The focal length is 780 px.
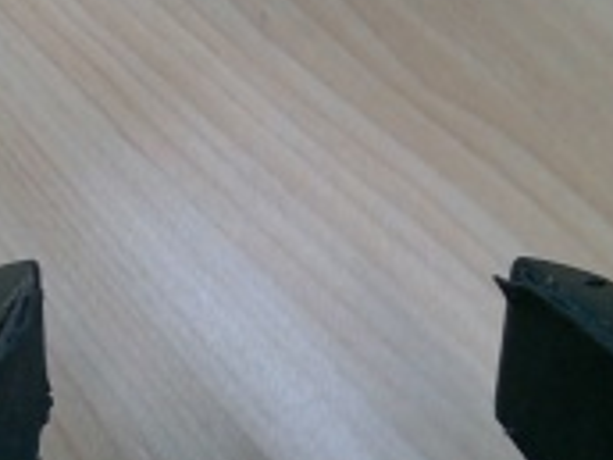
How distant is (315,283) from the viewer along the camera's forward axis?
153mm

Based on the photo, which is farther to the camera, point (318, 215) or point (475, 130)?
point (475, 130)

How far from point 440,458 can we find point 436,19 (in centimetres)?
10.8

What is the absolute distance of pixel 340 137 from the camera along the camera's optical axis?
0.564ft

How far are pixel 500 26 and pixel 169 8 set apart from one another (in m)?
0.085

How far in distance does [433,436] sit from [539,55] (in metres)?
0.106

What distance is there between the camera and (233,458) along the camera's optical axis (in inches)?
5.21

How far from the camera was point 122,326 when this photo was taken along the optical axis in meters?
0.137

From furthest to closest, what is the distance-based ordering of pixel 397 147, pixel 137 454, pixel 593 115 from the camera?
pixel 593 115, pixel 397 147, pixel 137 454

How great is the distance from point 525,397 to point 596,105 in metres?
0.126

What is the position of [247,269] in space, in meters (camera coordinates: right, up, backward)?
(-0.012, -0.008, -0.150)

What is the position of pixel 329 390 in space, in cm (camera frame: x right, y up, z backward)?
(0.4, -3.0, -14.4)

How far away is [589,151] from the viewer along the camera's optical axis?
19.4 centimetres

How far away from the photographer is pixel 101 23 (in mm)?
166

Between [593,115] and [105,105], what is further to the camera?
[593,115]

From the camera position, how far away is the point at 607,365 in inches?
3.18

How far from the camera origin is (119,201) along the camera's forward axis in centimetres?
14.8

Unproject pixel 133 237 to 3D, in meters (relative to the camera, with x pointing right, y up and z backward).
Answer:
(-0.033, -0.001, -0.145)

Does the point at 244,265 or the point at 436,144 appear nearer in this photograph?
the point at 244,265

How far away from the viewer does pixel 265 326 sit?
146 millimetres

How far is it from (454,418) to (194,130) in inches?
3.03

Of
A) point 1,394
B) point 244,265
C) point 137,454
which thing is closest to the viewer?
point 1,394
